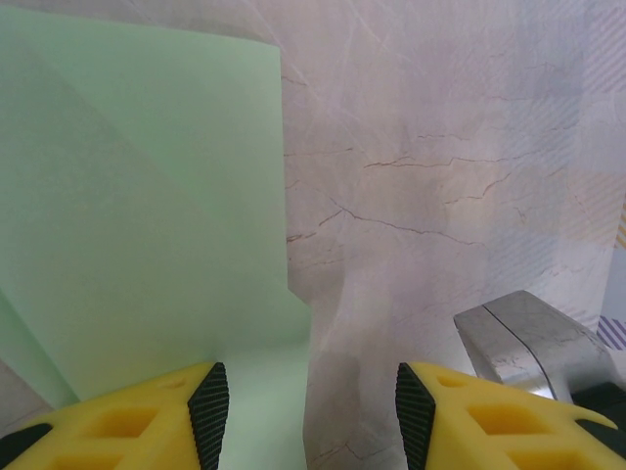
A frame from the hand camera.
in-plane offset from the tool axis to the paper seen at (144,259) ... 3.4 cm left; 3.4 cm up
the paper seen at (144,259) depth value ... 7.8 cm
